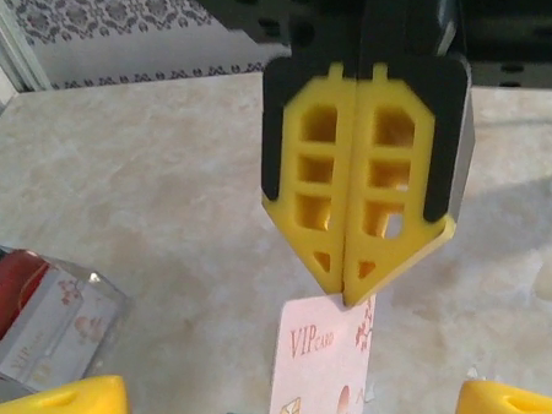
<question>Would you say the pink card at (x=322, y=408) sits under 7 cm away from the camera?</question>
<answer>No.</answer>
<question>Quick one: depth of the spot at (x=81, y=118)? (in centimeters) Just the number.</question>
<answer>63.9</answer>
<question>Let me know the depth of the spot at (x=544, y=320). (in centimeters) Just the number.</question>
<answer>34.2</answer>
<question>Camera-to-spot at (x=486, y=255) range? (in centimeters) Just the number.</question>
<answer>39.0</answer>
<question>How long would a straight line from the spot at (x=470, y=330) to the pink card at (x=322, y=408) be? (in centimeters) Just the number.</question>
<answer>25.6</answer>
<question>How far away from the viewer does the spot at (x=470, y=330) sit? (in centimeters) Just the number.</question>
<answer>34.6</answer>
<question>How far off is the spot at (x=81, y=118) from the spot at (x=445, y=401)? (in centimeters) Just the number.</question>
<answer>54.9</answer>
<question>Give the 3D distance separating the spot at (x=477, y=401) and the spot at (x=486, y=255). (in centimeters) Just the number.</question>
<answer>33.7</answer>
